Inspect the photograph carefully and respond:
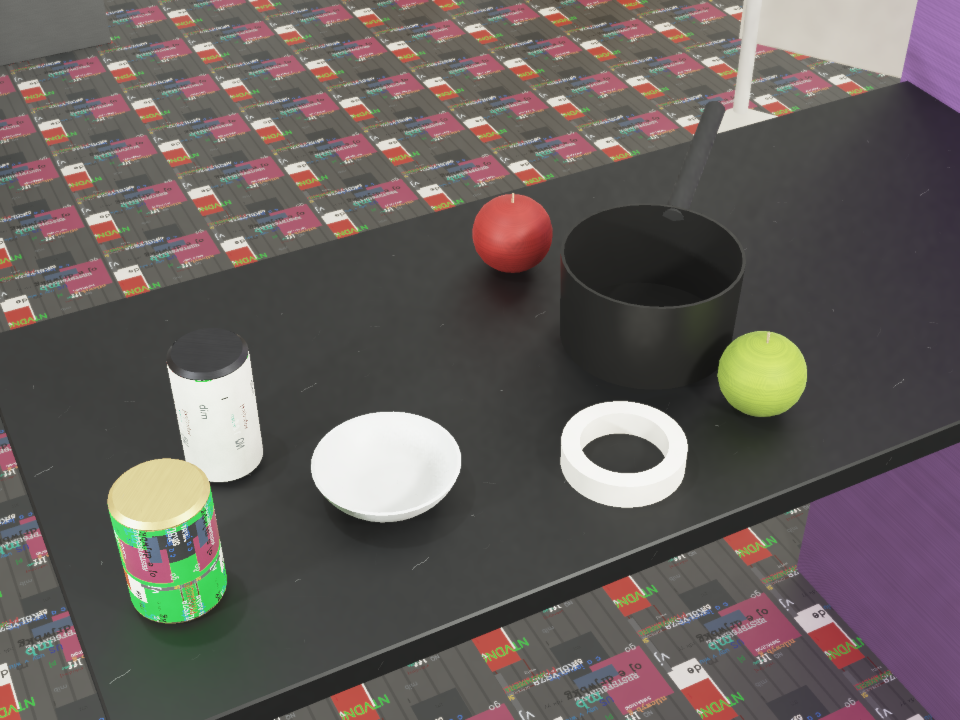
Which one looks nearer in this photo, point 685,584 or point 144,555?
point 144,555

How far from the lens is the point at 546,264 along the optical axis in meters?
1.40

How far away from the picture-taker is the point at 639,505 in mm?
1127

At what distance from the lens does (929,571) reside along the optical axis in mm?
1964

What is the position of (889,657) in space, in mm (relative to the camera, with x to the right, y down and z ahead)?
(643, 467, 2123)

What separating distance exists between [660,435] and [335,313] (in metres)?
0.36

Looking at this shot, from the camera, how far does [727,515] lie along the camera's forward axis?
1122 mm

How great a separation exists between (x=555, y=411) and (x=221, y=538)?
0.32 meters

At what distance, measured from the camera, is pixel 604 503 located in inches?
44.46

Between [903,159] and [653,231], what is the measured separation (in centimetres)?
40.6

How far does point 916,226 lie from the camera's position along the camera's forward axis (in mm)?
1451

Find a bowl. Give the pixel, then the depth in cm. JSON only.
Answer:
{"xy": [386, 466], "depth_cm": 116.1}

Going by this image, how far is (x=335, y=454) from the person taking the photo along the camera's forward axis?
1149mm

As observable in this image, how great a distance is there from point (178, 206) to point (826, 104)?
1899mm

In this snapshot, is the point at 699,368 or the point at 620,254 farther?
the point at 620,254

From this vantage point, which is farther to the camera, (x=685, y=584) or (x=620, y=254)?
(x=685, y=584)

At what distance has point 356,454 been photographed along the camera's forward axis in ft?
3.81

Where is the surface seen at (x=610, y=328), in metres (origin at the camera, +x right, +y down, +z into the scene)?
(0.117, -0.028, 1.211)
